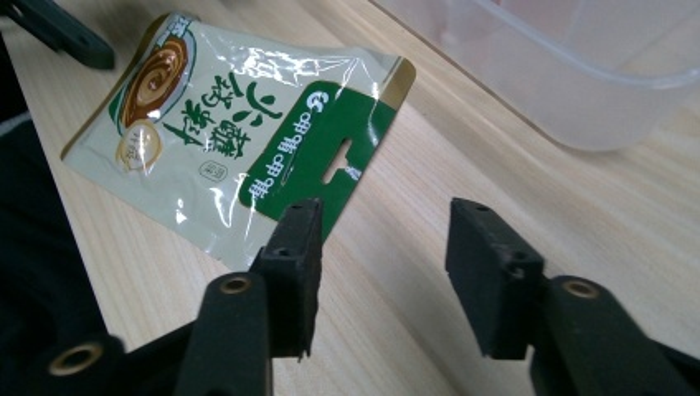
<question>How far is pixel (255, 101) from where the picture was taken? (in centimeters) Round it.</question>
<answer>approximately 19 centimeters</answer>
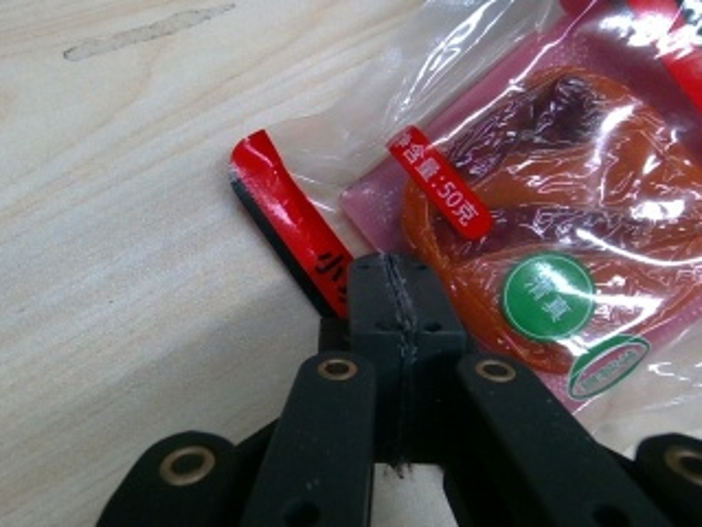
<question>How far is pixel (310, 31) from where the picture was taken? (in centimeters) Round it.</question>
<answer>approximately 14 centimeters</answer>
